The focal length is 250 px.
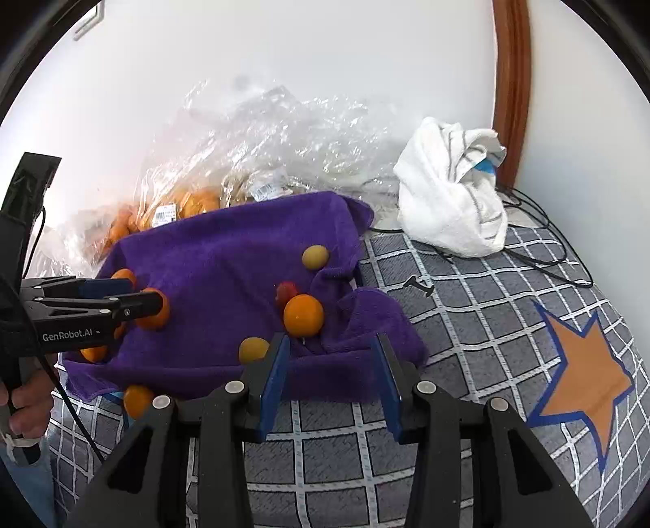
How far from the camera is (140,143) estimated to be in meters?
0.31

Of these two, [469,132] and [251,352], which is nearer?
[251,352]

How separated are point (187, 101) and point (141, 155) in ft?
0.45

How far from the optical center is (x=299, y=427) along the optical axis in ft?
0.49

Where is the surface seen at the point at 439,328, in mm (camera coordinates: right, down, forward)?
(87, 42, 184)

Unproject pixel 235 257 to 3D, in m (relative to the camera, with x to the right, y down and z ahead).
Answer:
(-0.105, -0.021, 0.265)

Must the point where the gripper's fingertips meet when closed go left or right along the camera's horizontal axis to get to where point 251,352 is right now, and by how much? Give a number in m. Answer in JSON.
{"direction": "left", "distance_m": 0.057}

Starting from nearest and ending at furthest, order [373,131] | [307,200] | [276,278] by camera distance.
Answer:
1. [276,278]
2. [307,200]
3. [373,131]

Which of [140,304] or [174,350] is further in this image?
[174,350]

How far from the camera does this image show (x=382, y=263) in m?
0.25

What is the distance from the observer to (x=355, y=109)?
26.3cm

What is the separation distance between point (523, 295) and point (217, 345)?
0.29 meters

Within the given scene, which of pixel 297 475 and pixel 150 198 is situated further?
pixel 150 198

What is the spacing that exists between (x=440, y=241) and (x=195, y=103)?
1.386ft

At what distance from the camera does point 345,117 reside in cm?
27.8

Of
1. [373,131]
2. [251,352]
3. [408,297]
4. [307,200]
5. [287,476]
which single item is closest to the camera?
[287,476]

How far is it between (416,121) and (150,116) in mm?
484

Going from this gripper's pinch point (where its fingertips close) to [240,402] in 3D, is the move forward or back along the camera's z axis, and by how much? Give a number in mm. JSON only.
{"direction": "back", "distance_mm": 59}

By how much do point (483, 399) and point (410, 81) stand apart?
467 millimetres

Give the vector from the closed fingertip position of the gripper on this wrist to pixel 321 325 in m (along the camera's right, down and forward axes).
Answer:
(-0.008, 0.000, 0.057)

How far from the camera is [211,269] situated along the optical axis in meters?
0.26

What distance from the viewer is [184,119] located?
294mm

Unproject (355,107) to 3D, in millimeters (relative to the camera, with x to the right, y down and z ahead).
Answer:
(31, -212, 261)

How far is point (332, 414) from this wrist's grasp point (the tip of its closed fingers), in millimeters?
64

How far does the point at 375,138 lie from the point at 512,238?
24.2cm

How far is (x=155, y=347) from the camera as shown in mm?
190

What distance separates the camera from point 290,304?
188 mm
